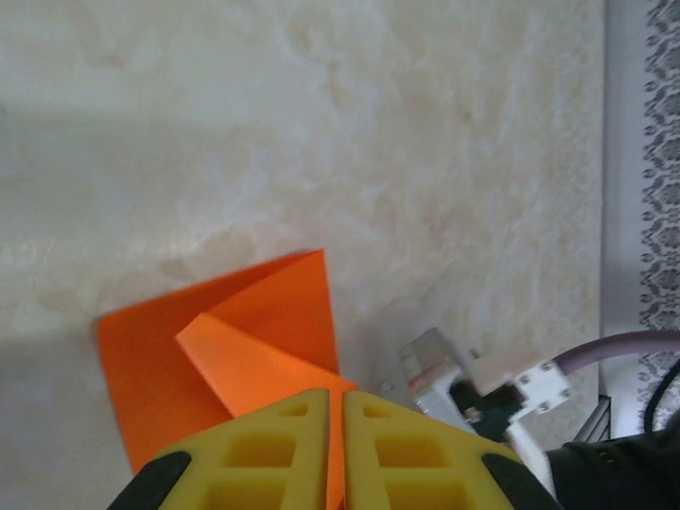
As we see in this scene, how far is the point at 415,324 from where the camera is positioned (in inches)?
10.17

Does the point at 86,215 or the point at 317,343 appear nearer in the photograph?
the point at 86,215

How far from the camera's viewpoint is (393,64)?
0.232m

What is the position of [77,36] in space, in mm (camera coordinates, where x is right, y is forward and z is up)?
(-77, 124, 67)

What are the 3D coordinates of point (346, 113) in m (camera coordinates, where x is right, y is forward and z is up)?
(0.007, 0.207, 0.072)

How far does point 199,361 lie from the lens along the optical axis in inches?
5.79

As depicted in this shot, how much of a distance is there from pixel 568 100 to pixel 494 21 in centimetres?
19.2

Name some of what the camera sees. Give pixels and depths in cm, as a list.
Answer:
- paper (254,329): 16.9 cm

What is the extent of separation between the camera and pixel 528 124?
0.375 meters

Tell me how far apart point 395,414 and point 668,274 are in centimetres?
67.5

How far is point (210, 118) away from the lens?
0.512ft

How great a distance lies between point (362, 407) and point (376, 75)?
0.626 ft

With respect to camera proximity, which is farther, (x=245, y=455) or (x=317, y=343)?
(x=317, y=343)

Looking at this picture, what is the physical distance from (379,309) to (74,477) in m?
0.154

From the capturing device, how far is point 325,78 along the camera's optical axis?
0.644 ft

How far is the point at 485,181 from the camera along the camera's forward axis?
1.038 ft

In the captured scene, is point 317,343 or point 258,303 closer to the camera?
point 258,303

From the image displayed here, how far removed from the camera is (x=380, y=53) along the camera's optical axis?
0.224 metres
